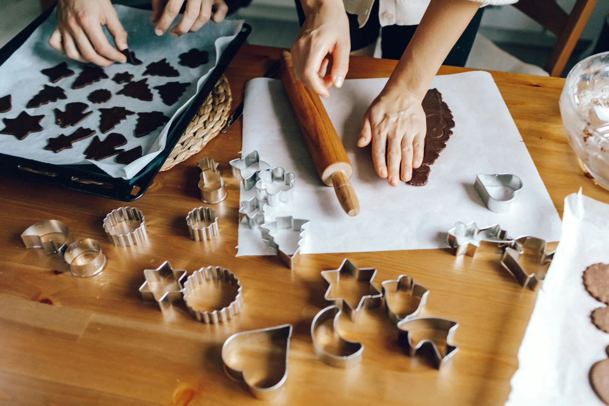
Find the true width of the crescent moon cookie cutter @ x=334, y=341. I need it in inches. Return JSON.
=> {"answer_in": 1.7}
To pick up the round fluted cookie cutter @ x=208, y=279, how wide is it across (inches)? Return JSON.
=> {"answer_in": 2.3}
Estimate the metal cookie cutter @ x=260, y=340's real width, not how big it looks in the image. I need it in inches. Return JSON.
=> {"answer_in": 2.5}
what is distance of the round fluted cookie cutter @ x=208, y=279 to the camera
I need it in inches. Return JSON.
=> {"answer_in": 24.1}
